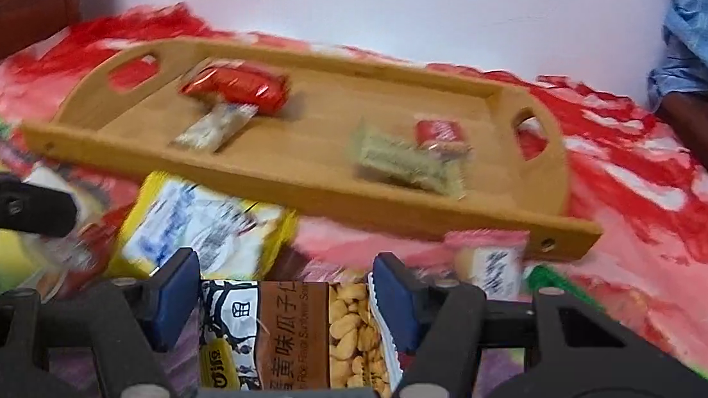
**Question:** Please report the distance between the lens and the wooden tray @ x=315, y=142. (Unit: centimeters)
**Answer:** 34 centimeters

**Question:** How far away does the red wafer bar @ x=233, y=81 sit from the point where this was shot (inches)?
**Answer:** 14 inches

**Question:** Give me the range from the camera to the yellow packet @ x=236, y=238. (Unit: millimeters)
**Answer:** 236 millimeters

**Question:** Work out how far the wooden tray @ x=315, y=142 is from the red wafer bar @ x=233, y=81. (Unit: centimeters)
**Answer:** 8 centimeters

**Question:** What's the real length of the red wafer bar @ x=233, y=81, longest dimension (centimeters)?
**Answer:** 8 centimeters

